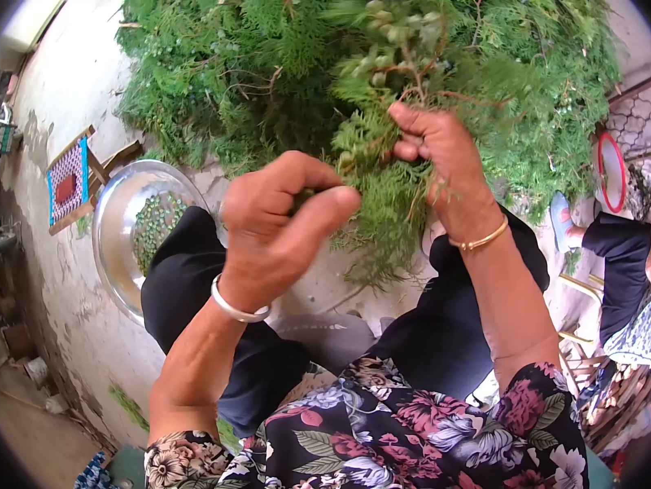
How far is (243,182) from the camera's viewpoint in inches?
5.36

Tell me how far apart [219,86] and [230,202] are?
55.1 cm

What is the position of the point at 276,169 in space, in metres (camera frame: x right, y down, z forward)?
(-0.029, -0.043, 0.138)

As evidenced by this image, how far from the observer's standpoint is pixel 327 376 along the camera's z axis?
0.338 meters

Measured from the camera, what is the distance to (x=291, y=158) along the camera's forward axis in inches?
5.60

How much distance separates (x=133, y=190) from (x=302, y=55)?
0.622 metres

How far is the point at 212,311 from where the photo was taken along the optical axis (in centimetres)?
18.2

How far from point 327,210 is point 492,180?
2.434 ft

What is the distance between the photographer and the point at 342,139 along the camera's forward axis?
22.4 centimetres

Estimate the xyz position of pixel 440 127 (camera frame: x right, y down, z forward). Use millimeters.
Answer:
(93, -93, 171)

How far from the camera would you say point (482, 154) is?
584 mm

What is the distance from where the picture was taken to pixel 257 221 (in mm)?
136

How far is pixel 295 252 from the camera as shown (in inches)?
5.53

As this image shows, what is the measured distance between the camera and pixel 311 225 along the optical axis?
0.468 ft

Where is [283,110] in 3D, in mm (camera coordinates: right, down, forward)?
(-97, -303, 506)

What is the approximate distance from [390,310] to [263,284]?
0.615 m

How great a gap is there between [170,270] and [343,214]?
22.2 centimetres
